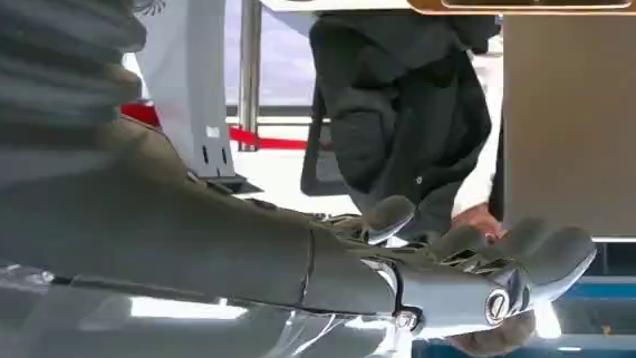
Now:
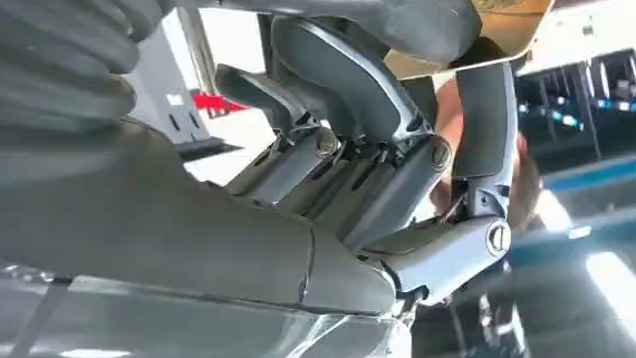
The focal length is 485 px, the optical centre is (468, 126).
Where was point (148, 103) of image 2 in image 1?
[188, 134]
